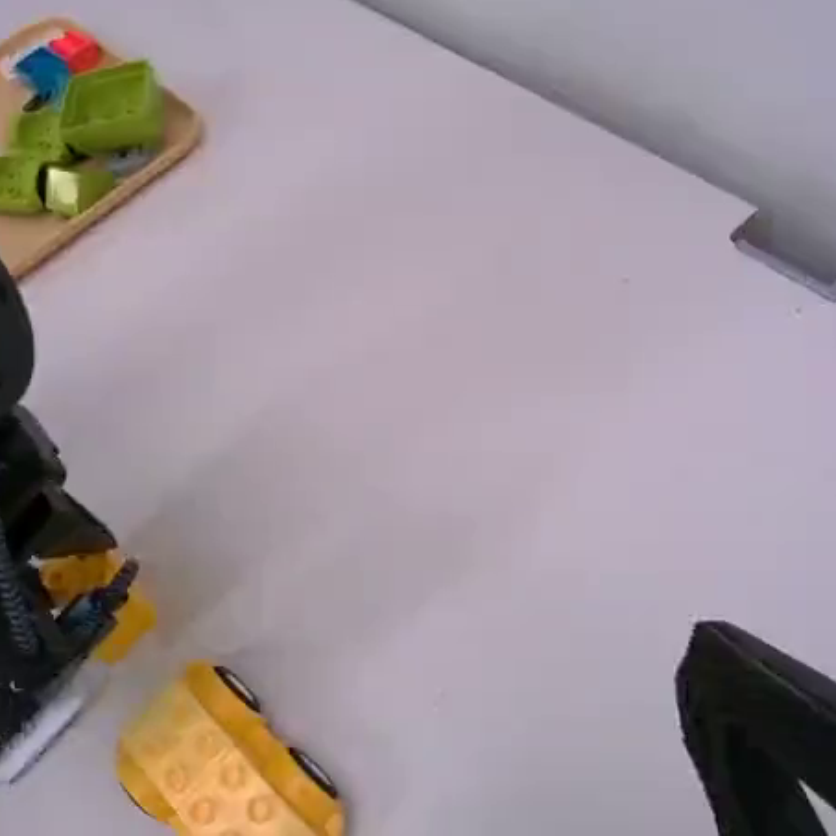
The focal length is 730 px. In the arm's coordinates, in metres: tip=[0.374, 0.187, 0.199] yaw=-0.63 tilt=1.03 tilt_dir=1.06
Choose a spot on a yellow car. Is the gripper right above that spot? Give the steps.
Yellow car: at (205, 766)
Spot straight below the gripper: (464, 797)
Error right in the image ≈ -0.096 m
Error up in the image ≈ 0.010 m
Image right, in the arm's axes = (cos(yaw), sin(yaw)) = (cos(-0.63), sin(-0.63)) = (0.808, -0.589)
Image up, in the arm's axes = (-sin(yaw), cos(yaw)) = (0.589, 0.808)
Move = error right * image right + error up * image up = -0.096 * (0.808, -0.589) + 0.010 * (0.589, 0.808) = (-0.072, 0.065) m
New position = tip + move = (0.374, 0.187) + (-0.072, 0.065) = (0.302, 0.252) m
Distance to move = sqrt((-0.072)^2 + 0.065^2) = 0.097 m
Lined up (within 0.02 m)? 0.097 >= 0.02, so no
